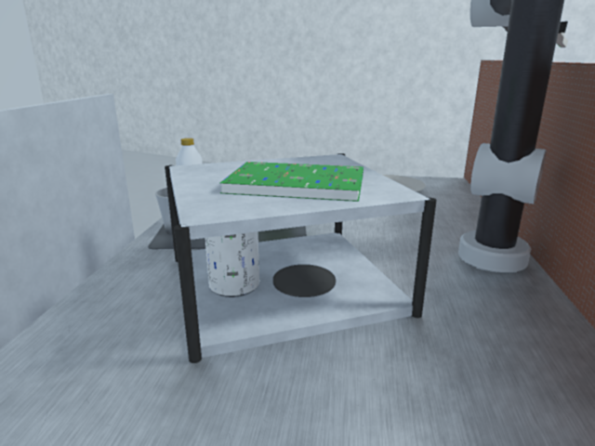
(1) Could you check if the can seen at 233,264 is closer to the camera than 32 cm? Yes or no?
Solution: No
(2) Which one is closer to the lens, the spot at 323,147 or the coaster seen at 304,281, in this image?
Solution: The nearer one is the coaster seen at 304,281.
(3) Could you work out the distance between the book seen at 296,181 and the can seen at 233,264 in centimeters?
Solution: Just about 14.2 cm.
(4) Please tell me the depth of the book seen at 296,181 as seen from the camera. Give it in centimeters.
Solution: The camera is 55.0 cm from the book seen at 296,181.
